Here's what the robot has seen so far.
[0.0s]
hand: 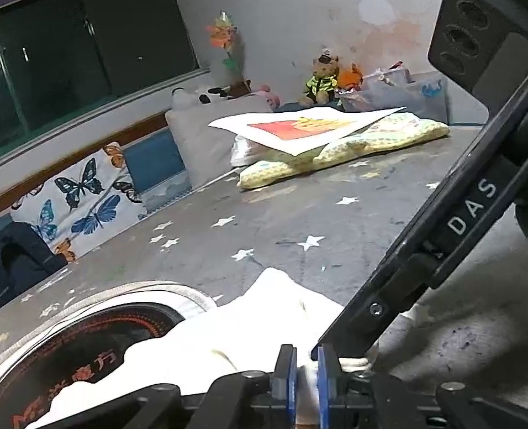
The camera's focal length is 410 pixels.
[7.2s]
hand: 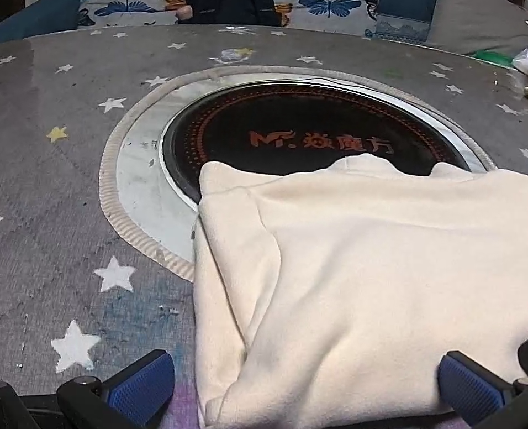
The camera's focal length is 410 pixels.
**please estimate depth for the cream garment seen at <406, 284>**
approximately 159 mm

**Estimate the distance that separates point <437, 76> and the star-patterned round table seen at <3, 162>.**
approximately 483 mm

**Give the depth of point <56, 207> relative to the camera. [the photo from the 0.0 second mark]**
approximately 1669 mm

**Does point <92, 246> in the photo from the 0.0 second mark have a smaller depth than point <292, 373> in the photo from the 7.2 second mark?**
no

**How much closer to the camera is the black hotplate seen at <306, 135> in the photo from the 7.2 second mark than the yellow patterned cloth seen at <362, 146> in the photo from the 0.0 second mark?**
235 mm

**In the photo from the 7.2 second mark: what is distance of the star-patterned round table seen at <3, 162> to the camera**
approximately 264 mm

